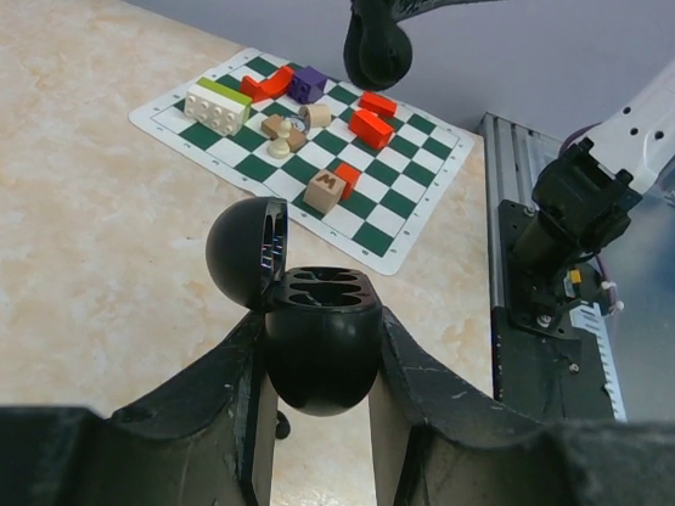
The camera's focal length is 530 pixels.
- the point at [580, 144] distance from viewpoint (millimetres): 497
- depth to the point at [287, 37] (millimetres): 776
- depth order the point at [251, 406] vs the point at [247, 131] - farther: point at [247, 131]
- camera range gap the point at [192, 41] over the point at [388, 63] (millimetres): 582
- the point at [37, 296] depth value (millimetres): 396
